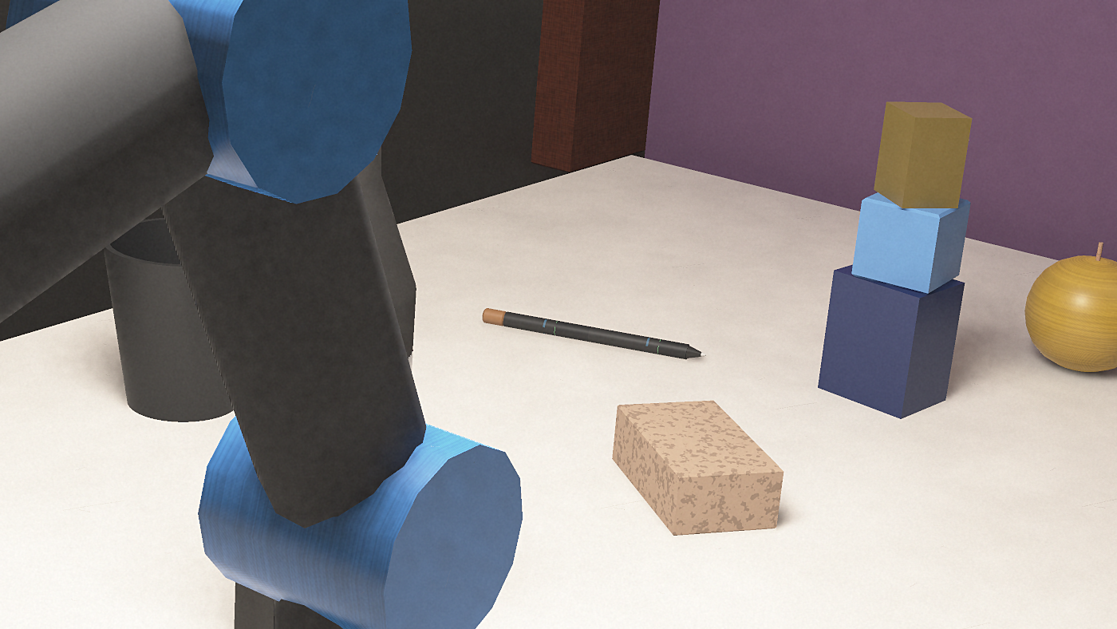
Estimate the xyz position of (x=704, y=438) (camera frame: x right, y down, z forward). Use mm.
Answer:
(65, 55, 808)

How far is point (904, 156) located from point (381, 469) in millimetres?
500

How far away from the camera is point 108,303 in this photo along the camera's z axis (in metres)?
2.962

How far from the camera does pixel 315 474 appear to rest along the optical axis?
45.7cm

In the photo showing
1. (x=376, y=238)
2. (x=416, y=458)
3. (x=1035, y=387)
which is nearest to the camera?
(x=416, y=458)

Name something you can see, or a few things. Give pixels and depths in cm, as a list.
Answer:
- block [889, 343]: 92.1 cm

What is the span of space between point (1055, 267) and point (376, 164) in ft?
1.709

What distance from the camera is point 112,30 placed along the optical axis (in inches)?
14.11

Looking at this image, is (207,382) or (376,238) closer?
(376,238)

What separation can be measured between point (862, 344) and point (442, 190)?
9.418 ft

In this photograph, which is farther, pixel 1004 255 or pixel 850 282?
pixel 1004 255

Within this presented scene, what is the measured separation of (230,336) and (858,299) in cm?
54.8

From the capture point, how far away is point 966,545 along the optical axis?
0.792m

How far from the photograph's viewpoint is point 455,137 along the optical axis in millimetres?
4192

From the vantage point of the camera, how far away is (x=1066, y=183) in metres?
1.245

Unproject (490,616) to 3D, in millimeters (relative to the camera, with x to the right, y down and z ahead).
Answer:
(-26, 116, 698)

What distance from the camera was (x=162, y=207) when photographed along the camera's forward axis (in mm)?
423

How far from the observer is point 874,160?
132.4 cm
